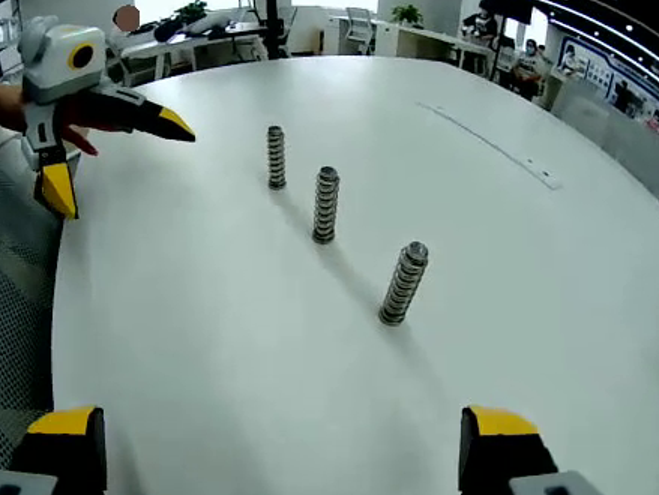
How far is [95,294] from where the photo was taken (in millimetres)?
181

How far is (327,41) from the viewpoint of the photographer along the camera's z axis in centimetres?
398.0

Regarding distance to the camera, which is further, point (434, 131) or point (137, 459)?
point (434, 131)

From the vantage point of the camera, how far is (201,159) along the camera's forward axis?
32.1 cm

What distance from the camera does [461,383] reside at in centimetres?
16.5

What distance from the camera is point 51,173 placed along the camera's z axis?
0.158 m

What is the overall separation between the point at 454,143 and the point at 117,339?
452 millimetres

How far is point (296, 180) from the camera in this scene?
29.9cm

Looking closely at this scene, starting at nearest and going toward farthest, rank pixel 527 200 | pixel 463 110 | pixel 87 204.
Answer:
pixel 87 204 → pixel 527 200 → pixel 463 110

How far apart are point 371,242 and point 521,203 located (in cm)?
21.5

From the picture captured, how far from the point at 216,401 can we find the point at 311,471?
62 millimetres

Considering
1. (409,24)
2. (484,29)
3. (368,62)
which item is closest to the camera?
(368,62)

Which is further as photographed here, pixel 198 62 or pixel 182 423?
pixel 198 62

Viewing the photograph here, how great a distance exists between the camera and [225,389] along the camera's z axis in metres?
0.150

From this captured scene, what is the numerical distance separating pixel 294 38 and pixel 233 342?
195.48 inches

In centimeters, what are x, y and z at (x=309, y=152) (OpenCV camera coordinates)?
(-2.0, -10.7, 34.6)

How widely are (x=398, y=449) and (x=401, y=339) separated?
6.7cm

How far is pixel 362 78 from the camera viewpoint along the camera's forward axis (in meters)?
0.639

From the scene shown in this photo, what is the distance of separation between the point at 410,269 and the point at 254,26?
1087 mm

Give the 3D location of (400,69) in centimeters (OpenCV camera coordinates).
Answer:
(21.2, -49.8, 77.8)

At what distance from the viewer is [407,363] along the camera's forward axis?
0.566 feet

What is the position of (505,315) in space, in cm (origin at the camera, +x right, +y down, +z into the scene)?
(13.0, 4.7, 20.3)

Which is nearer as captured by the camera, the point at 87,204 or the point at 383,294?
the point at 383,294
